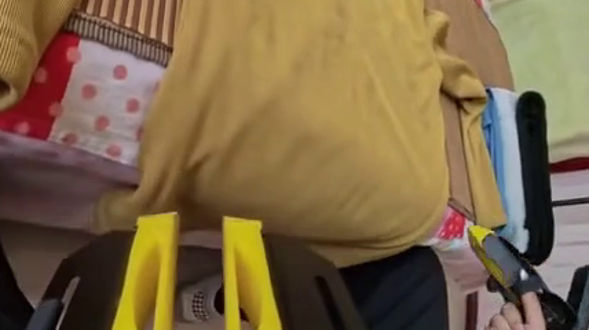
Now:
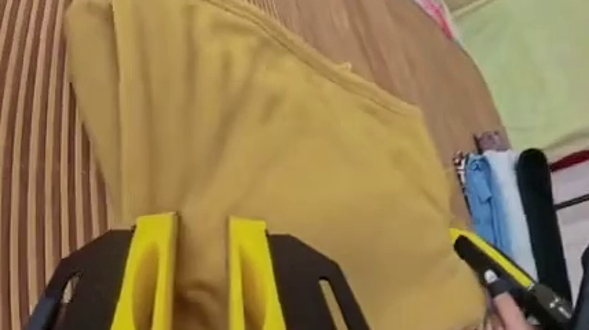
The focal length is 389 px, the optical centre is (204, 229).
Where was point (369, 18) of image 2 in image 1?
out of view
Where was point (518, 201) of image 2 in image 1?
[515, 131]
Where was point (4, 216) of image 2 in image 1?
out of view
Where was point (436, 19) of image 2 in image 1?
out of view
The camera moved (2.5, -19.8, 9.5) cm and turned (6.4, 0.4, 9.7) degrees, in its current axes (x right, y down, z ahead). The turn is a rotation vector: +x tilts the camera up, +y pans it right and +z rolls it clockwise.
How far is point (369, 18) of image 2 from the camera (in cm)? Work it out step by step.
Match in image 1: out of view, so can't triangulate
Depth by eye ≈ 63.5 cm
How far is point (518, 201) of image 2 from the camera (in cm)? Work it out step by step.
Match in image 1: (515, 131)
Lens distortion: too large to triangulate
Depth by eye ≈ 63.0 cm
